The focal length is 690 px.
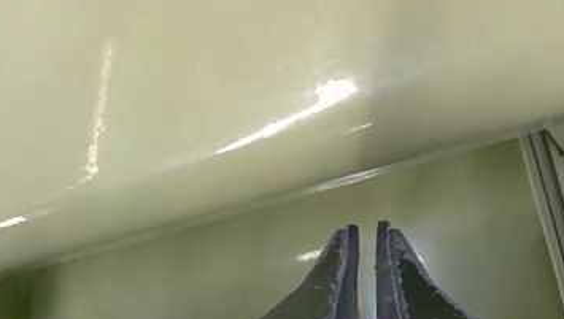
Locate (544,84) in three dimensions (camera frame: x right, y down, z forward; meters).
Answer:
(0.050, -0.014, 0.126)

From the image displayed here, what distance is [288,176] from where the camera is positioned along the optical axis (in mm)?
151

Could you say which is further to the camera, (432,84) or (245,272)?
(245,272)

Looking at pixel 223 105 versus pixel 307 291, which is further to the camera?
pixel 223 105

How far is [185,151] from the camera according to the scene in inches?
6.20

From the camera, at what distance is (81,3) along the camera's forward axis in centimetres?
16.9

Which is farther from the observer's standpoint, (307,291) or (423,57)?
(423,57)

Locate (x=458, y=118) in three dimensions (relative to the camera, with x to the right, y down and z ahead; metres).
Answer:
(0.036, -0.008, 0.135)

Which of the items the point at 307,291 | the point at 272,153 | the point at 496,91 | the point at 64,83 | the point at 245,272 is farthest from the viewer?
the point at 245,272

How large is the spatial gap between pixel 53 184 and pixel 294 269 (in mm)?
109

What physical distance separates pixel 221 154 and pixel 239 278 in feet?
0.40

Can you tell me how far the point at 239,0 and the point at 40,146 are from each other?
0.06 m

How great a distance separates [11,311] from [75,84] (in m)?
0.17

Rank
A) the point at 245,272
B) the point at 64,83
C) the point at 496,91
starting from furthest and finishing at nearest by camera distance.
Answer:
the point at 245,272, the point at 64,83, the point at 496,91

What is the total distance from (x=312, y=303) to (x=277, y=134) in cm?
5.6

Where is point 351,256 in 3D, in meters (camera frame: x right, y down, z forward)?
(0.013, 0.018, 0.126)

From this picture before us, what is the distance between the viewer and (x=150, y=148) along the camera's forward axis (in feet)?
0.53

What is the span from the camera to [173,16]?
6.24 inches

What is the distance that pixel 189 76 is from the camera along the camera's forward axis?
0.515 ft

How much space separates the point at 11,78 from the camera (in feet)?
0.58

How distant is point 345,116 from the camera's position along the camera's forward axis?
14.1 cm

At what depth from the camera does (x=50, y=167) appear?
17.2cm
